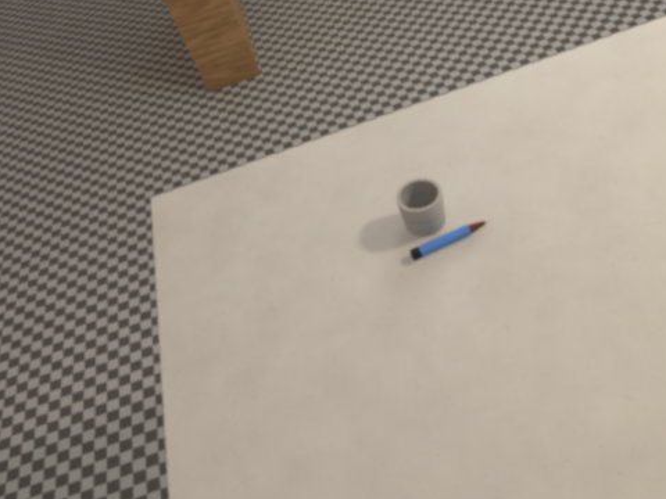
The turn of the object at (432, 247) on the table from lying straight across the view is 19°.
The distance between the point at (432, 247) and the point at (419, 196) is 3 in.
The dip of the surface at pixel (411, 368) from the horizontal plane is 0°.
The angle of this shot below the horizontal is 47°.
